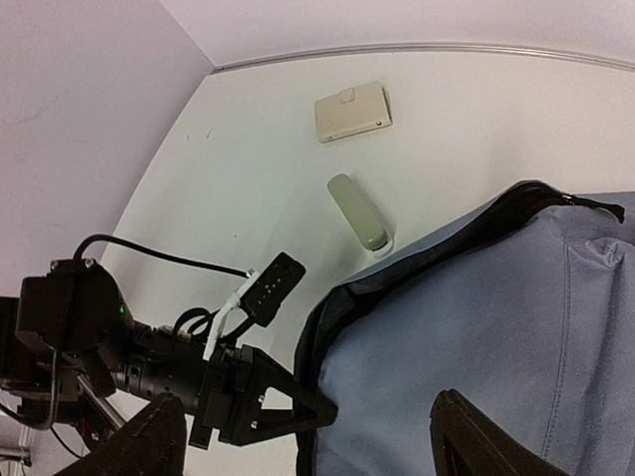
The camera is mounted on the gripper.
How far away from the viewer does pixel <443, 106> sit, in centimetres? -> 42.3 cm
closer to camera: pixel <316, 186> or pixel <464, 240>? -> pixel <464, 240>
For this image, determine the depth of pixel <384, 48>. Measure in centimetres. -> 53.7 cm
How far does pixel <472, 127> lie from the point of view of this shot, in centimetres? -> 39.1 cm
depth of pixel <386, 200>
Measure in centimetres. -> 39.9 cm
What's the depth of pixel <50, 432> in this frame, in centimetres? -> 47.5 cm
